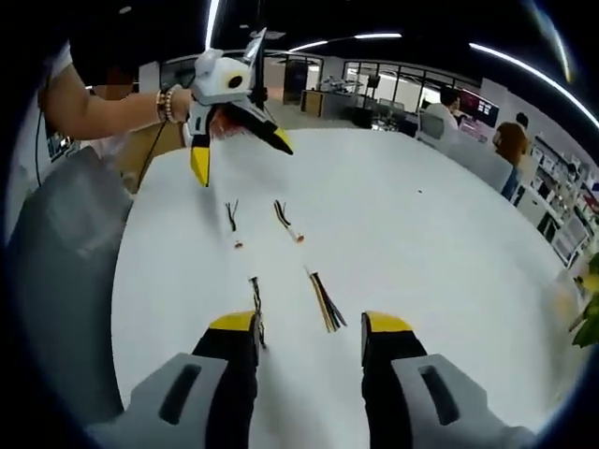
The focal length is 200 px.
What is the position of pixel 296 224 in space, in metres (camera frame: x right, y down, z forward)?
(-0.014, -0.001, 0.273)

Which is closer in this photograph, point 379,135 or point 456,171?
point 456,171

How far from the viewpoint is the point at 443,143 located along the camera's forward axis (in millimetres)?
860

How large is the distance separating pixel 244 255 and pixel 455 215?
1.373 ft

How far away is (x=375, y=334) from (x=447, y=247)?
26.9cm

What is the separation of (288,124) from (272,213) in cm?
364.3

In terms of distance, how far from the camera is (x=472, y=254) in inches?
9.91

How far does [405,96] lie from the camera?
4036 millimetres

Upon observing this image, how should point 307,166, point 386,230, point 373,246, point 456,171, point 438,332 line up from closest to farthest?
point 438,332 < point 373,246 < point 386,230 < point 307,166 < point 456,171

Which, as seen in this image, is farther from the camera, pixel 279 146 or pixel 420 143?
pixel 420 143

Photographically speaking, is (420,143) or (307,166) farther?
(420,143)

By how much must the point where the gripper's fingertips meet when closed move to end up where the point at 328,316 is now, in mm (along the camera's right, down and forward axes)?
(10, 33, 48)

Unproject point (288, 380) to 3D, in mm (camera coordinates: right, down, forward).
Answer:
(-15, 128, 126)

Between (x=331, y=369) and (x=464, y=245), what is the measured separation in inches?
12.14

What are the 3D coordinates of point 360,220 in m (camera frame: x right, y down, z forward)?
(0.083, -0.009, 0.292)

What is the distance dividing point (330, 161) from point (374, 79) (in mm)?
4901

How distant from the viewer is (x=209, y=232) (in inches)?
9.71

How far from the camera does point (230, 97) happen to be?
0.726ft

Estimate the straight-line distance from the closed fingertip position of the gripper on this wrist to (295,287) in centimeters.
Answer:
7.5

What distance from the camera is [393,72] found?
389.0 centimetres

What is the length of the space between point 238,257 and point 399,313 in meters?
0.19

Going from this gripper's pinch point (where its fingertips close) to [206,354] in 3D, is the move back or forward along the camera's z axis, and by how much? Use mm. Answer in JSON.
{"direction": "back", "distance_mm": 66}

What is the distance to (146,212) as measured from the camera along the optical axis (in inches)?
10.40

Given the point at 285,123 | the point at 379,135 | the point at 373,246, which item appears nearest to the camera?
the point at 373,246

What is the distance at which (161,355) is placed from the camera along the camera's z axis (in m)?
0.12

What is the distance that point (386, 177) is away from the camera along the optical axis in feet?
1.40

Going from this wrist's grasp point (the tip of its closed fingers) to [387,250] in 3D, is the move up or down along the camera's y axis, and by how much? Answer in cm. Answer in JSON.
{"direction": "up", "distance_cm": 2.2}
